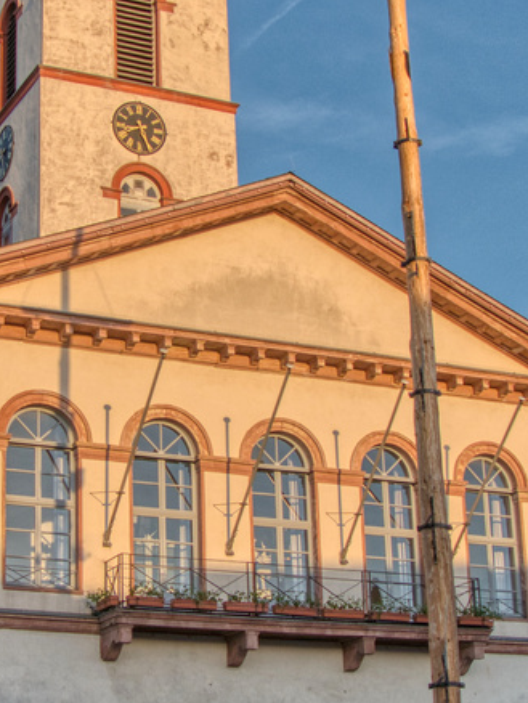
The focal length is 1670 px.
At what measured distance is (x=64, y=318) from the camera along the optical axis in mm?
25934

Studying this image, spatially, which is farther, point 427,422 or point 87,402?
point 87,402

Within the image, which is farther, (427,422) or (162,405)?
(162,405)

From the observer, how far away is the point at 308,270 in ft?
94.6

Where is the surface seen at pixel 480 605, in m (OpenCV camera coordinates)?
(3.66, 4.32, 28.60)

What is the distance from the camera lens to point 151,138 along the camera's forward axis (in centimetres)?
3595

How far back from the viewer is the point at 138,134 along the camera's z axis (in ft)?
117

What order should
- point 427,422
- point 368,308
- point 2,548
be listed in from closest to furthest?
point 427,422 < point 2,548 < point 368,308

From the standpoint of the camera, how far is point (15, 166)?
3644cm

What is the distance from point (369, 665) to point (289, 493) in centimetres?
306

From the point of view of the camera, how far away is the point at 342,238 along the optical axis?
95.4ft

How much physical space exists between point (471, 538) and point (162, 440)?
241 inches

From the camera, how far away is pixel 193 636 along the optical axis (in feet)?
83.5

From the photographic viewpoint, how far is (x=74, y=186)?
34.8m

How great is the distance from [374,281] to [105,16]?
425 inches

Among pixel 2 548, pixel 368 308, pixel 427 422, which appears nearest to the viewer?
pixel 427 422

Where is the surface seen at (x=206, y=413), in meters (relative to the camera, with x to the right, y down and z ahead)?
(-0.94, 1.00, 26.96)

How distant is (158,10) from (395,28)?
22.3 meters

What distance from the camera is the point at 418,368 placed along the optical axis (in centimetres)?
1473

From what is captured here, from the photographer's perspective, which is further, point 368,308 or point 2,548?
point 368,308

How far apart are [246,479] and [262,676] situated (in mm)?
3154

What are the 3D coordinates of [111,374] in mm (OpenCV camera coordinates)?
(-2415, 368, 26334)

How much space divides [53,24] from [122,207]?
14.2ft
